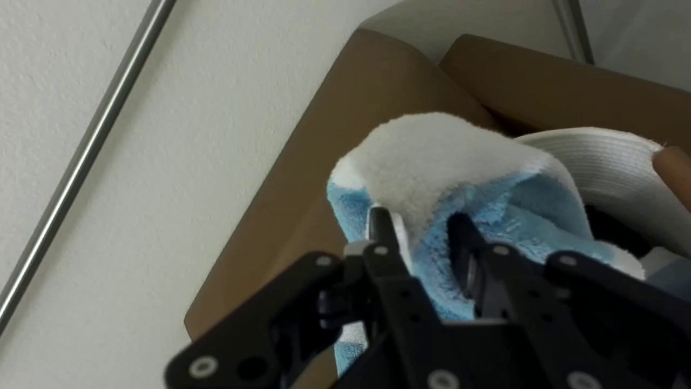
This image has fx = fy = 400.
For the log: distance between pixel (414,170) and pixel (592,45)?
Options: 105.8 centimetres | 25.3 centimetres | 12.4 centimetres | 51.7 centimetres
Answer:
105.8 centimetres
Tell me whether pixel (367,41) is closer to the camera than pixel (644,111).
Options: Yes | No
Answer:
No
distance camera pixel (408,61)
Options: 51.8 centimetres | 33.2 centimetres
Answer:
51.8 centimetres
